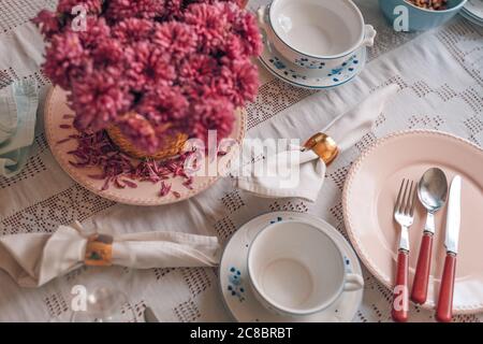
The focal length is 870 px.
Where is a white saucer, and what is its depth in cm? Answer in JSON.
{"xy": [240, 282], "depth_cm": 112.1}
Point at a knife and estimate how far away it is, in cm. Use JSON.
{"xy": [450, 252], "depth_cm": 115.9}
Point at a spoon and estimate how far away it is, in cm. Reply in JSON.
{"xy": [432, 205], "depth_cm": 120.5}
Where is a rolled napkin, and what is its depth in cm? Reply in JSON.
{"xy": [303, 159], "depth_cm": 119.3}
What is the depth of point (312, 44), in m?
1.342
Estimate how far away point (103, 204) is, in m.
1.178
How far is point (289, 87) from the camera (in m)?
1.322
